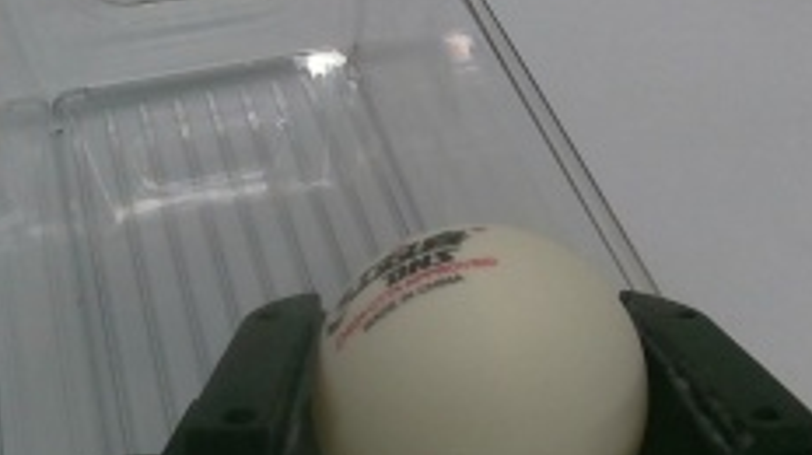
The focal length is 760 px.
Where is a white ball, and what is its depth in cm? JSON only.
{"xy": [481, 397], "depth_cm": 7.3}
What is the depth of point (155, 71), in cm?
23.5
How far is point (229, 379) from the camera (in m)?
0.081
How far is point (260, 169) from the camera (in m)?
0.221
